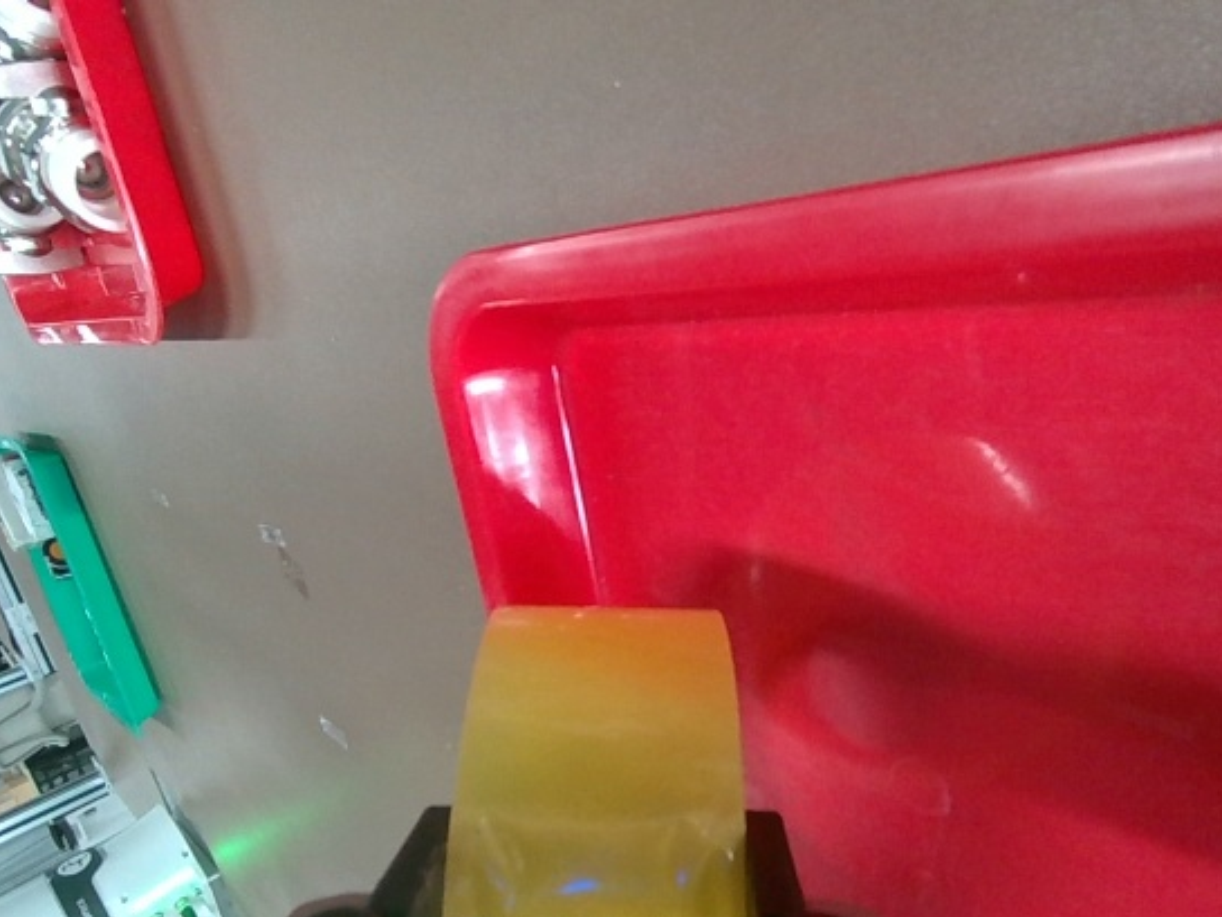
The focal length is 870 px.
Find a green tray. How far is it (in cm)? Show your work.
Location: (93, 615)
Opposite edges: (18, 437), (136, 725)
Size in pixels = sqrt((136 - 18)^2 + (725 - 437)^2) = 311 px
Physical size ≈ 31.1 cm
Distance = focal length * physical size / size in pixels = 870 * 31.1 / 311 = 87.0 cm
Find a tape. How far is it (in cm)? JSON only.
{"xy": [597, 886], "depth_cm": 15.7}
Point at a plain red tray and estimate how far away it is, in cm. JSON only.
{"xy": [1005, 442], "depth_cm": 16.7}
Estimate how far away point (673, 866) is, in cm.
15.8
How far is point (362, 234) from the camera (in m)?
0.31
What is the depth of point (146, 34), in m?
0.38
